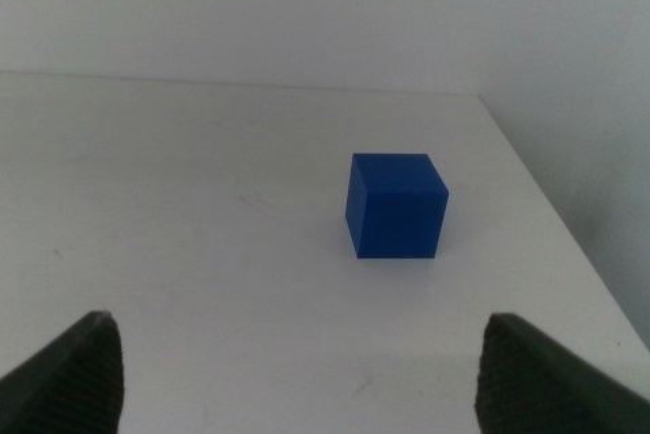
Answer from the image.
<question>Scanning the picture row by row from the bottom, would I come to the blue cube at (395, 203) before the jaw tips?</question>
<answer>No.</answer>
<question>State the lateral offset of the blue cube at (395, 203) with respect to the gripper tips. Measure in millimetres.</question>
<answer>68 mm right to line up with the blue cube at (395, 203).</answer>
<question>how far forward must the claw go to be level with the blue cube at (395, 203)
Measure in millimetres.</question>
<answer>Something like 253 mm.</answer>
